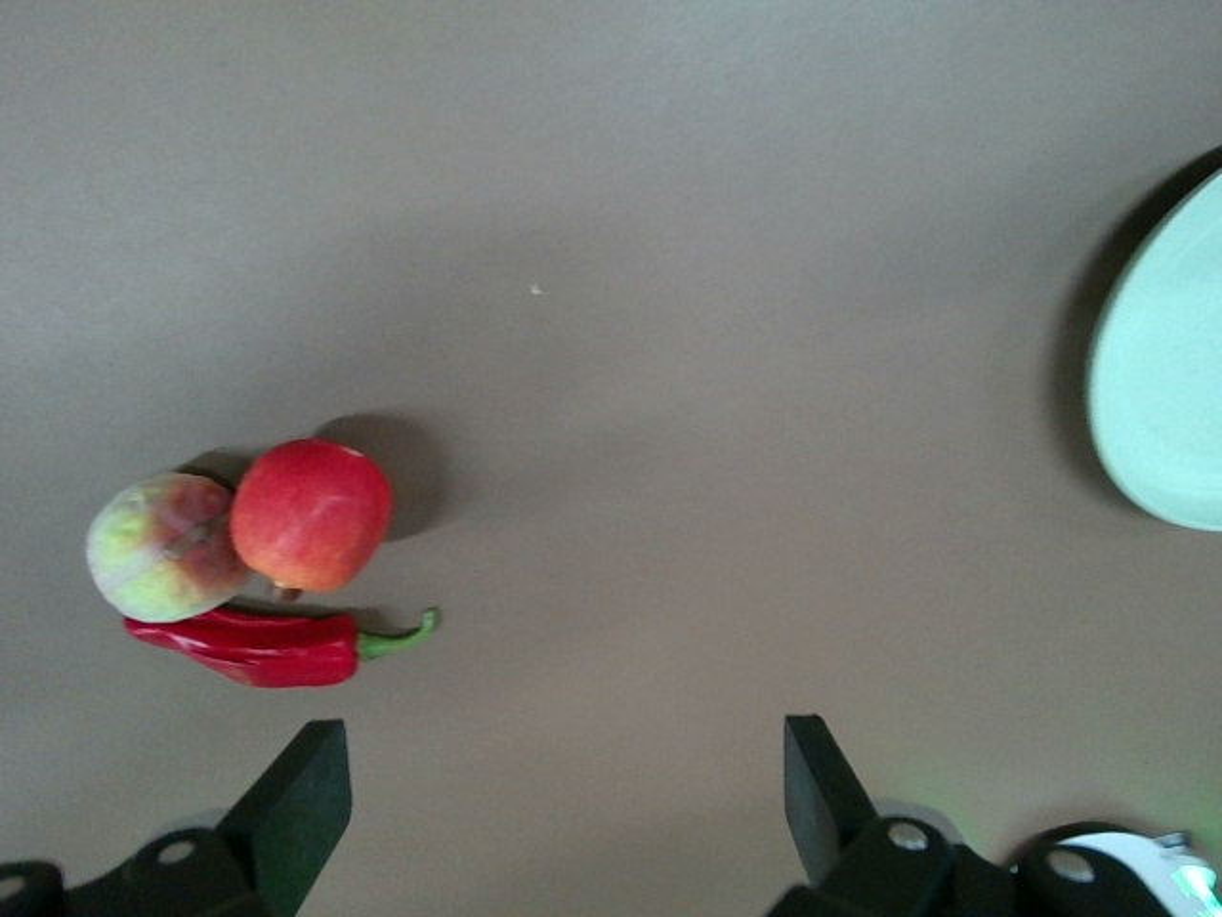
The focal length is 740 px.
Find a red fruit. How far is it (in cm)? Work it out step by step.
Position in the image: (312, 505)
Edges: (259, 570), (362, 455)
Apparent size = √((362 - 259)² + (570 - 455)²) = 154 px
True size ≈ 7.5 cm
Distance from the camera = focal length · true size / apparent size = 740 · 7.5 / 154 = 36.0 cm
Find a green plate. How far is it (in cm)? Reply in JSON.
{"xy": [1156, 358], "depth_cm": 40.3}
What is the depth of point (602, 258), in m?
0.377
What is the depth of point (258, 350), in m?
0.387
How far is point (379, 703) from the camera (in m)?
0.487
